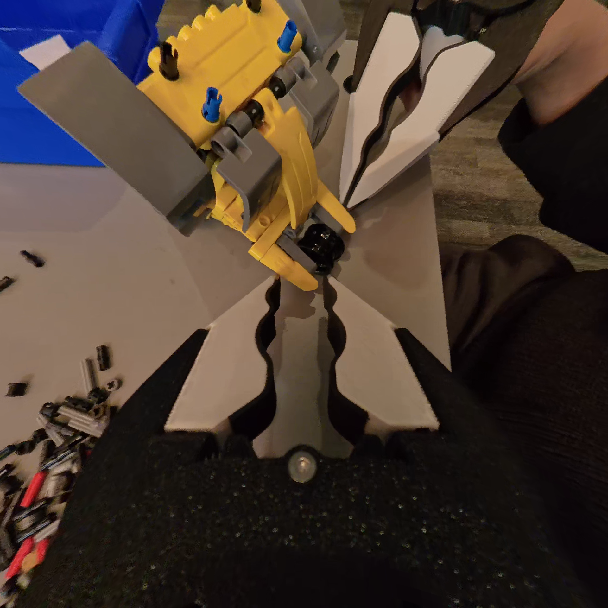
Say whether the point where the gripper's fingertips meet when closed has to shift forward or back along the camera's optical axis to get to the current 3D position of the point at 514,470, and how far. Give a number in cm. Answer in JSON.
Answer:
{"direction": "back", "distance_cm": 9.7}

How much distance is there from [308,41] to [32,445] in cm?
25.7

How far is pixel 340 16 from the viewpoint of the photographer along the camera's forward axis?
11.7 centimetres

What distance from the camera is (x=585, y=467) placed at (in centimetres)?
14.8

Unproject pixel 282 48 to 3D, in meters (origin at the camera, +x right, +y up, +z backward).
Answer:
(-0.009, 0.103, -0.103)

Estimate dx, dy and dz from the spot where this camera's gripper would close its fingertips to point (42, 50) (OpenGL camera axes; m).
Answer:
(-0.260, 0.238, -0.101)

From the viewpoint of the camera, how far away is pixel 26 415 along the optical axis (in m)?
0.156

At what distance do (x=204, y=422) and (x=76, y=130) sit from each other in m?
0.085

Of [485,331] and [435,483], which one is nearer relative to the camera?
[435,483]

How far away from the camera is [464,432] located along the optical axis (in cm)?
6.2

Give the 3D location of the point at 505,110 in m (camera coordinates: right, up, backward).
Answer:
(1.046, 1.005, -1.321)

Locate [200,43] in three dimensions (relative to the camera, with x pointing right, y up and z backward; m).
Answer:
(-0.037, 0.094, -0.092)

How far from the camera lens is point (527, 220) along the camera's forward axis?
3.598ft

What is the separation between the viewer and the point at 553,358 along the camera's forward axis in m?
0.196

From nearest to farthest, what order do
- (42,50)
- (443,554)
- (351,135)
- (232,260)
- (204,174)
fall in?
(443,554) → (204,174) → (351,135) → (232,260) → (42,50)

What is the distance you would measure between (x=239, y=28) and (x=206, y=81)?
0.027 m

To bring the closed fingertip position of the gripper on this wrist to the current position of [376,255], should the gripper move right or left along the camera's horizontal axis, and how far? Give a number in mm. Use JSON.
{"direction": "right", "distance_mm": 55}

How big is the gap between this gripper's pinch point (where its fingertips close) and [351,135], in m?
0.098

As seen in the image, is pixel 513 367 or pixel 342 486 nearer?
pixel 342 486

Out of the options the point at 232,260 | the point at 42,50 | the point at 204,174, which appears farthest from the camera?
the point at 42,50

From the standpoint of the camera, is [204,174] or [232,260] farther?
[232,260]

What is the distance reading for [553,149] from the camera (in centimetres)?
22.0

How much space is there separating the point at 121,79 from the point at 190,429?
0.099 m

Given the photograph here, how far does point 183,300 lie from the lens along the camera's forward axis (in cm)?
18.2

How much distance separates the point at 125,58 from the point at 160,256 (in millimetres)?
164

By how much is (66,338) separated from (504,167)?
5.395ft

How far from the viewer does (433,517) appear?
1.78 inches
